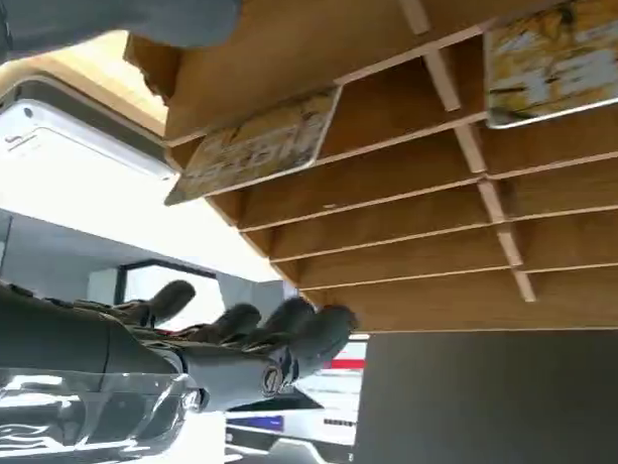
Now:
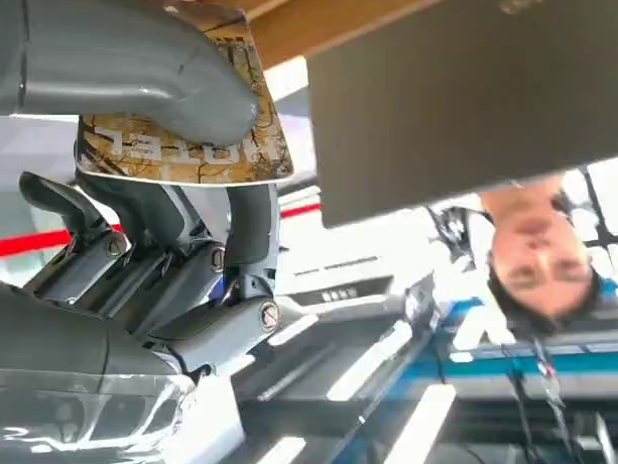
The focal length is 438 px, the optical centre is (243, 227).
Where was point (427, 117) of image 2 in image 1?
[512, 418]
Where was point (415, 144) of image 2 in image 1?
[490, 447]
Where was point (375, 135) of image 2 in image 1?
[442, 411]
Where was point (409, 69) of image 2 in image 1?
[500, 346]
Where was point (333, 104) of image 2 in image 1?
[400, 349]
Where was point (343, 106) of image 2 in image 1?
[411, 357]
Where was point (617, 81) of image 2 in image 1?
out of view
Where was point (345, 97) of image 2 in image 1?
[416, 347]
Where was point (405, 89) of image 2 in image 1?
[490, 368]
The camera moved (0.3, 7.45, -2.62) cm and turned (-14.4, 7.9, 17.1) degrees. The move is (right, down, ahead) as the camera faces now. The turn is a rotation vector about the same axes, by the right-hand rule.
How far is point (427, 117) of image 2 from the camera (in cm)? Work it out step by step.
Match in image 1: (512, 418)
Lens distortion: small
Without the rotation = (512, 418) rotated by (14.4, -7.9, -17.1) degrees = (447, 223)
Disparity in y = 223 - 117 = 106 px
Pixels from centre = 223 - 227 = -4 px
Depth = (focal length · move down - pixels from centre · move ahead) / disparity = (438 · 7.45 - (-4) · (-2.62)) / 106 = (3263.1 - 10.48) / 106 = 3252.62 / 106 = 30.7 cm
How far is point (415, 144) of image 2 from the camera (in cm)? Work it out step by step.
Match in image 1: (490, 447)
Lens distortion: small
Without the rotation = (490, 447) rotated by (14.4, -7.9, -17.1) degrees = (434, 253)
Disparity in y = 253 - 144 = 109 px
Pixels from centre = 253 - 227 = 26 px
Depth = (focal length · move down - pixels from centre · move ahead) / disparity = (438 · 7.45 - 26 · (-2.62)) / 109 = (3263.1 - (-68.12)) / 109 = 3331.22 / 109 = 30.6 cm
